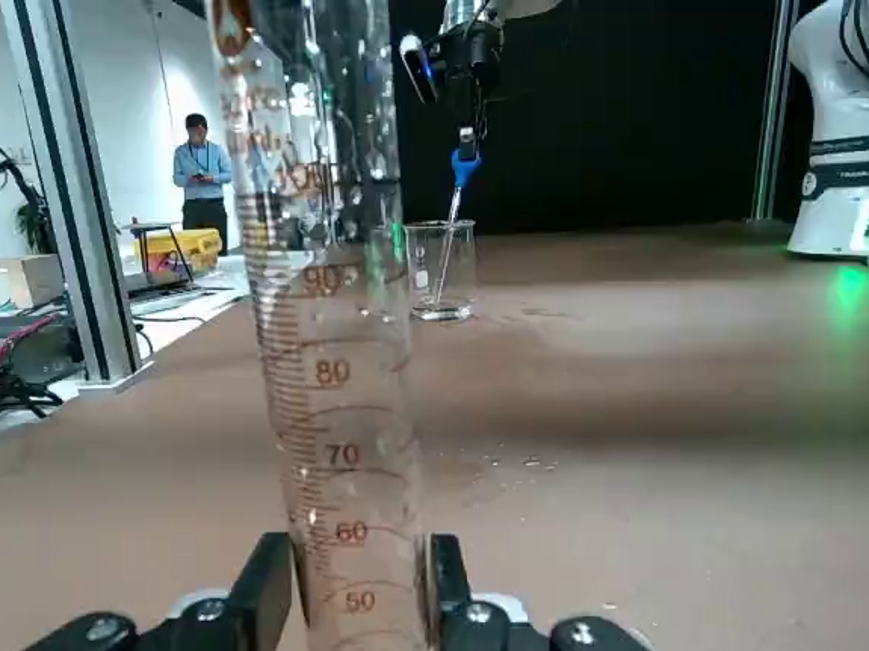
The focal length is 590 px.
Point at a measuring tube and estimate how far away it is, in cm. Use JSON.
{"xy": [303, 67], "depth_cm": 9.0}
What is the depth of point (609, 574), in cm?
27.0
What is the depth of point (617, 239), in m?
1.385
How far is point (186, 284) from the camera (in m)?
1.124
